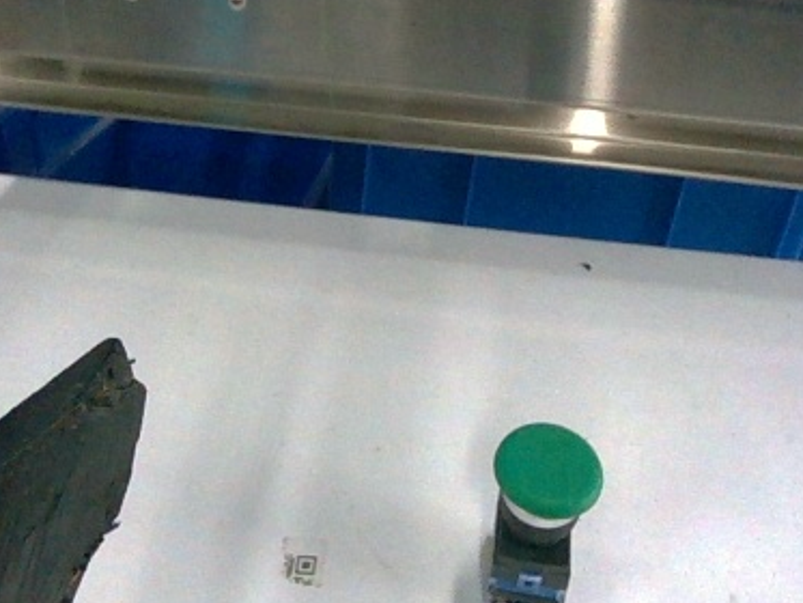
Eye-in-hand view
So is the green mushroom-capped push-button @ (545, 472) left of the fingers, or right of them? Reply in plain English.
That's right.
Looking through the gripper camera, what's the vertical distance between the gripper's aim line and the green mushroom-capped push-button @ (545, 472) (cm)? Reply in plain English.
Offset is 17 cm down.
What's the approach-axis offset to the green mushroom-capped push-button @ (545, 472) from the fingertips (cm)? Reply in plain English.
Approx. 13 cm.
